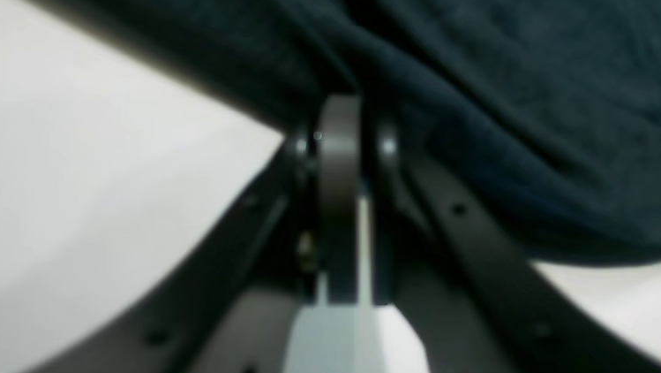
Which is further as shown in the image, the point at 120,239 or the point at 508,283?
the point at 120,239

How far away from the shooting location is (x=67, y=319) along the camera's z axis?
104mm

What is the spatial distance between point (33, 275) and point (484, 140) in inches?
4.68

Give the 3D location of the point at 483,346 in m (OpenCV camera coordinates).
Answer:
(0.020, 0.021, 0.062)

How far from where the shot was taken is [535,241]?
162mm

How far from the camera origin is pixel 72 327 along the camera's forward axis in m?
0.104

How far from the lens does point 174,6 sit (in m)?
0.108

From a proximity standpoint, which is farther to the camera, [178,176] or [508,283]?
[178,176]

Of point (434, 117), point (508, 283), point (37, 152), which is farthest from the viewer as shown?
point (434, 117)

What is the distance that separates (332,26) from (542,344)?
9.2 cm

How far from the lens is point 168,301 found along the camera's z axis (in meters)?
0.065

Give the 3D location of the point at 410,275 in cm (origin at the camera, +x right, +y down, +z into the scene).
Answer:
(1.5, 1.6, 8.9)

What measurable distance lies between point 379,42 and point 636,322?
0.150 meters

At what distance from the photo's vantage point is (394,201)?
8.7 centimetres

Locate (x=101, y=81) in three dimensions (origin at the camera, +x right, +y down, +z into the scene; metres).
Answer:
(-0.050, -0.023, 0.108)

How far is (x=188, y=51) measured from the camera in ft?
0.366

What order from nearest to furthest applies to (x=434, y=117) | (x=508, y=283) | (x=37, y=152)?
(x=508, y=283), (x=37, y=152), (x=434, y=117)

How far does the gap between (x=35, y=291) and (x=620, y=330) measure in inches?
7.49

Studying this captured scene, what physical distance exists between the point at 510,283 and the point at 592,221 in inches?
4.79

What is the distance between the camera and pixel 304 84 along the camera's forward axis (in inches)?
4.74

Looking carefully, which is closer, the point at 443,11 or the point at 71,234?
the point at 71,234

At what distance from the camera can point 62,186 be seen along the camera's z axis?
0.104 m

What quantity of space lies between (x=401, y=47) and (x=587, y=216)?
0.090 m
